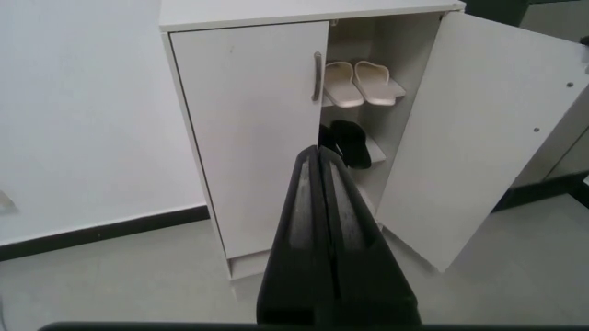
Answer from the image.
the spot at pixel 368,21 observed depth	765 mm
the cabinet seen at 248,109 observed depth	517 mm
the spot at pixel 447,25 observed depth	531 mm
the spot at pixel 224,19 observed depth	406 mm
